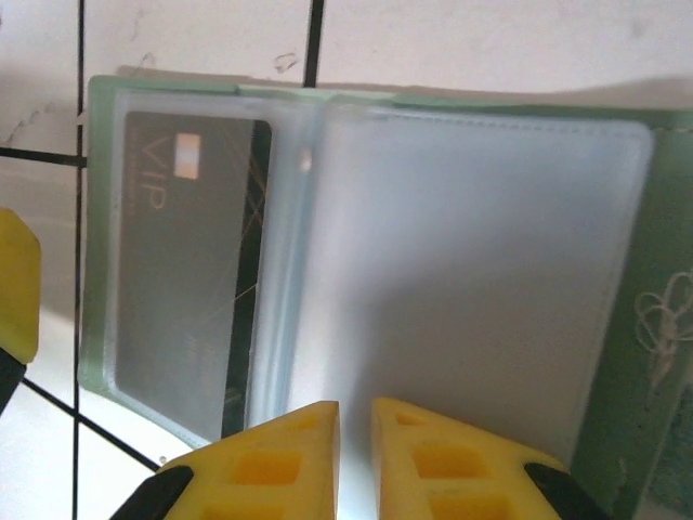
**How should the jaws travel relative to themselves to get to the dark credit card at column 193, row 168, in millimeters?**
left by 46, up by 42, forward by 54

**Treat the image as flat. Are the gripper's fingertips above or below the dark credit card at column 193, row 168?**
below

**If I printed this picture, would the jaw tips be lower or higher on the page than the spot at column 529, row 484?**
higher

